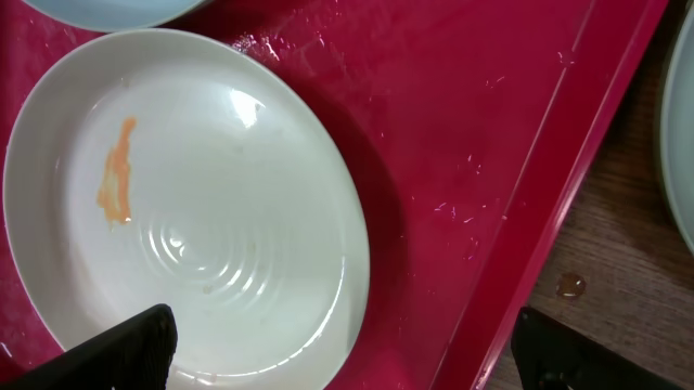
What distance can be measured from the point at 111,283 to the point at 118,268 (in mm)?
11

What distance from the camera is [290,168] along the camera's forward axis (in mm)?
152

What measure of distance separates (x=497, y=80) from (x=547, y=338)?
0.303 ft

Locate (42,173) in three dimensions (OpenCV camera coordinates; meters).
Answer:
(-0.155, -0.010, 0.179)

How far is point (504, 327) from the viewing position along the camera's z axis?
0.138 m

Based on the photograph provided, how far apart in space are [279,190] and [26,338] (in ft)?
0.646

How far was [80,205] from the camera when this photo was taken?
0.183 metres

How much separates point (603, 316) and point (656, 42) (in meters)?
0.104

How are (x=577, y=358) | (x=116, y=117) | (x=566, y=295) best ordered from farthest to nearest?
(x=116, y=117) → (x=566, y=295) → (x=577, y=358)

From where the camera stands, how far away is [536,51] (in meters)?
0.127

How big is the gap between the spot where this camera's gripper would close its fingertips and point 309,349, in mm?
82

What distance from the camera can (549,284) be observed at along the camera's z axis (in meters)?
0.143

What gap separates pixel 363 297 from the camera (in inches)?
5.83

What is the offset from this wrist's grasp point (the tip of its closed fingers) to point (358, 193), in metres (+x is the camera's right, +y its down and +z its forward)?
(0.006, -0.035, 0.057)

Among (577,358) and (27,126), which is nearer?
(577,358)

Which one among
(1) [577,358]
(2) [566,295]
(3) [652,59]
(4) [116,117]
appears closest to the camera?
(1) [577,358]

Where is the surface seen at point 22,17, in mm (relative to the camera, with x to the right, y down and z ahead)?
(-159, -87, 173)

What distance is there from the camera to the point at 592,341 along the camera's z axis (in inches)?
2.83

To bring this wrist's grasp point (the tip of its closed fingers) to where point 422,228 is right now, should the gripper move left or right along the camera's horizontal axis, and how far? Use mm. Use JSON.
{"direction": "right", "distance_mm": 33}

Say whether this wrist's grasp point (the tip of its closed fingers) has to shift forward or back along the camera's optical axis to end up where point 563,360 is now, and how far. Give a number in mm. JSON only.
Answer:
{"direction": "back", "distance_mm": 21}

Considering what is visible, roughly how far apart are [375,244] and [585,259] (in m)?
0.083

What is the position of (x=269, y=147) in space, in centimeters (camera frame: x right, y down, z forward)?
(-3.2, -2.0, 15.0)

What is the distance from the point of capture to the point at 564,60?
0.412ft

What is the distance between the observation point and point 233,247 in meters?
0.165

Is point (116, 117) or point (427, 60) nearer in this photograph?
point (427, 60)

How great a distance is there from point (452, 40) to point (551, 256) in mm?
94

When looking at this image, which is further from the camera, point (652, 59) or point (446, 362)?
point (446, 362)
